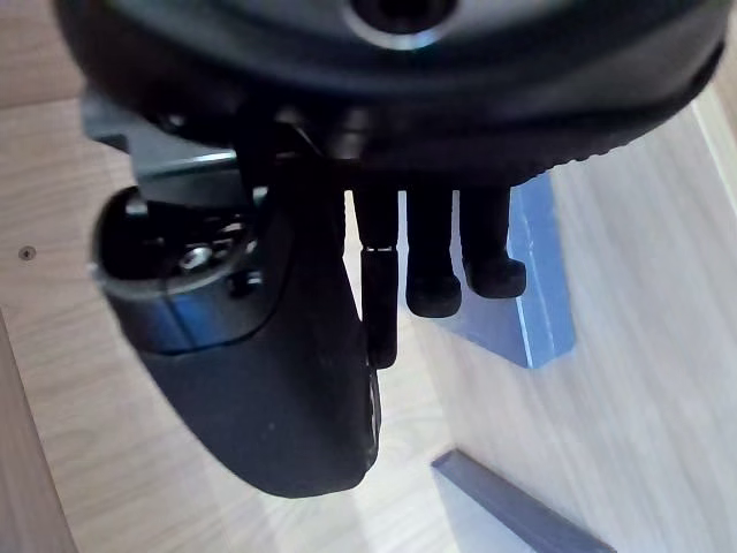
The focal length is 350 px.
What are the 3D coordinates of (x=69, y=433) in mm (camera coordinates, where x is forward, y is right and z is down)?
(289, -259, 129)

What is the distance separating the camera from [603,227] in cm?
19.5

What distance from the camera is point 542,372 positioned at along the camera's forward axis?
274mm

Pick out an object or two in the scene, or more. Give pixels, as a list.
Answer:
- blue folder (534, 278)

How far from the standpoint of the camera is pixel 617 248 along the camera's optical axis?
19.2cm

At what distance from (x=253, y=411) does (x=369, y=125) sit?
0.048 metres

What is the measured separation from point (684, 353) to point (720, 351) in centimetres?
1.7

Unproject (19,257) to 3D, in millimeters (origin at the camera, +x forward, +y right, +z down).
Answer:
(295, -309, -20)

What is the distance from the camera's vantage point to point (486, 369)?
0.340 m

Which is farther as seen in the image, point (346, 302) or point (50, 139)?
point (50, 139)

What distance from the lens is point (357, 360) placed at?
7.3cm

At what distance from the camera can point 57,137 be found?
32.3 cm

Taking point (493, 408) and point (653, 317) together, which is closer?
point (653, 317)

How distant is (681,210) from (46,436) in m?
0.450

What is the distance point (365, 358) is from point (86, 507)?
0.366m

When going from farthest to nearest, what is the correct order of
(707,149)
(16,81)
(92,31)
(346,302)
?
(16,81) > (707,149) > (346,302) > (92,31)

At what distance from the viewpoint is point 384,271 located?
0.122 meters

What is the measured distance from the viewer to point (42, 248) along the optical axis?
30.9 cm
